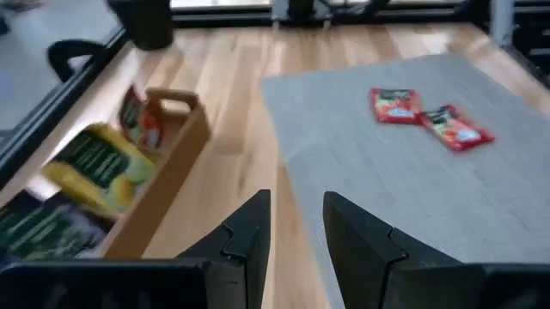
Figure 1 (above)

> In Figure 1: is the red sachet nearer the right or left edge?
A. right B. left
A
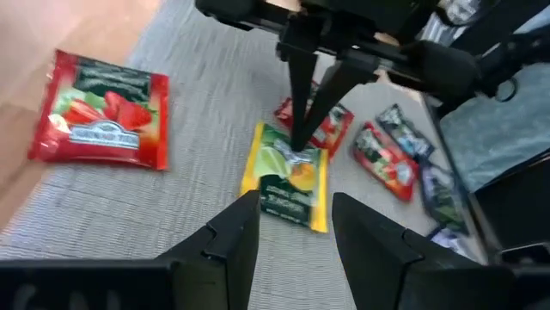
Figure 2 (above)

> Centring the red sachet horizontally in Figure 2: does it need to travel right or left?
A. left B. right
B
